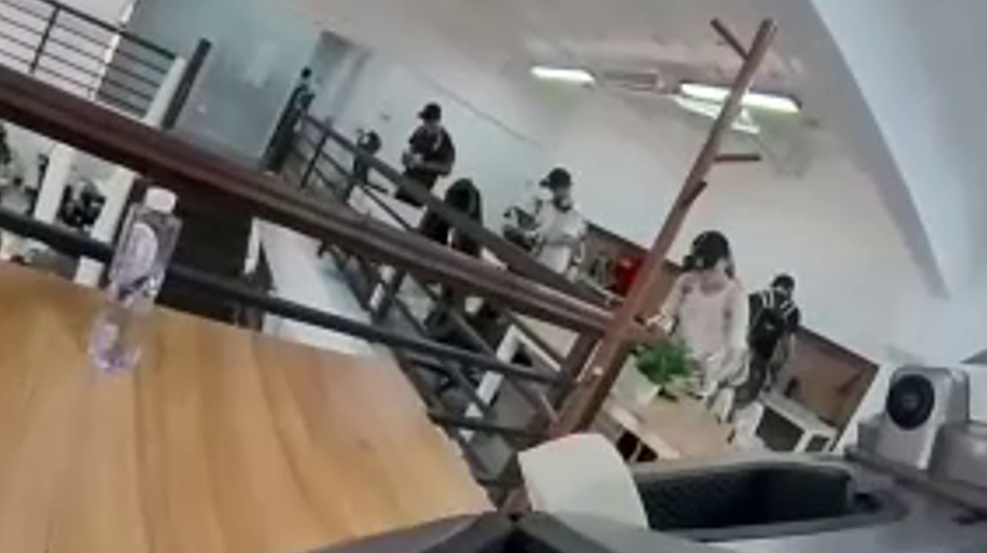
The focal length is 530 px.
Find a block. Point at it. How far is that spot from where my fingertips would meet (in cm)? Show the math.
Where the fingertips would meet: at (554, 498), depth ~ 11.0 cm
Block: at (586, 481), depth ~ 11.3 cm
Forward = object depth - fingertip depth = 11.3 - 11.0 = 0.3 cm
Right of the fingertips ~ 0.7 cm
Down from the fingertips ~ -0.2 cm
Total distance = sqrt(forward**2 + right**2 + down**2) = sqrt(0.3**2 + 0.7**2 + (-0.2)**2) = 0.8 cm
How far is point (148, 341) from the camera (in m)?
0.630
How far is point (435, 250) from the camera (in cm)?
110.2
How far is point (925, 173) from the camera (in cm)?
218.4
